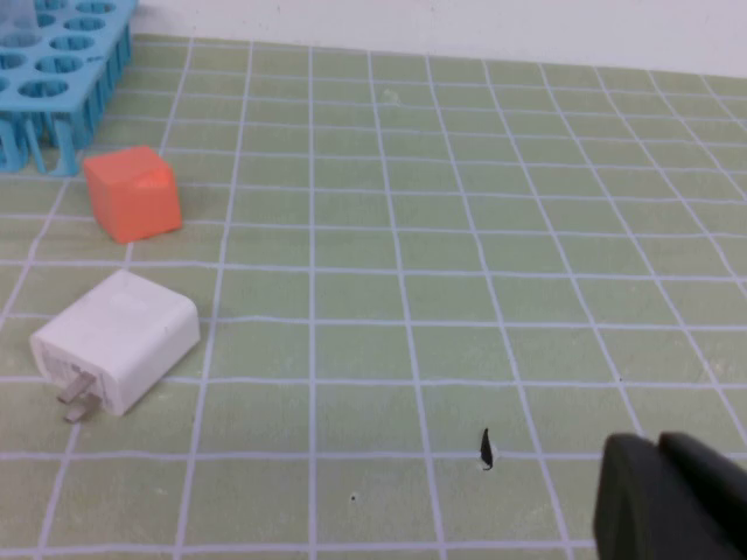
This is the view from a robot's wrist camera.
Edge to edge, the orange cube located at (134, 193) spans 50 mm.
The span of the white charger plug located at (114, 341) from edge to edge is 64 mm.
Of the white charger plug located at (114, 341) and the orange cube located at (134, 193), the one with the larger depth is the orange cube.
